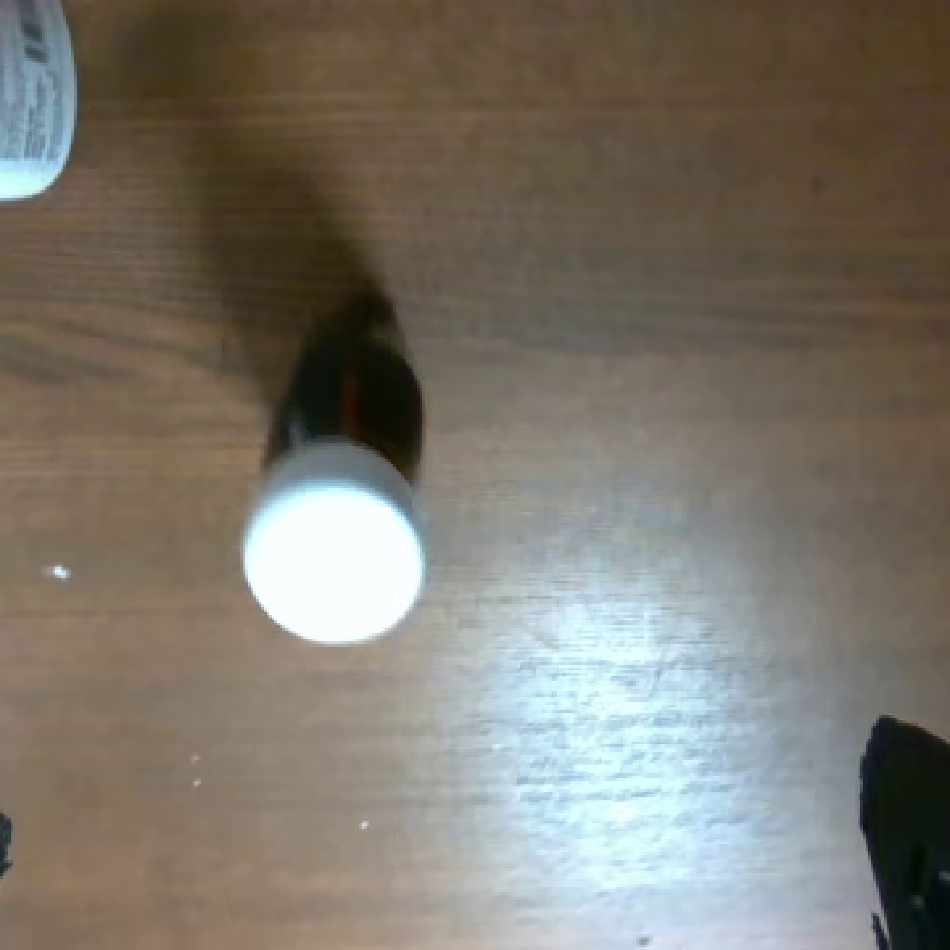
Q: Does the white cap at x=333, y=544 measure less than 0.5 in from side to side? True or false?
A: False.
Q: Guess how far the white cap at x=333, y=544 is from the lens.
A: About 0.136 m.
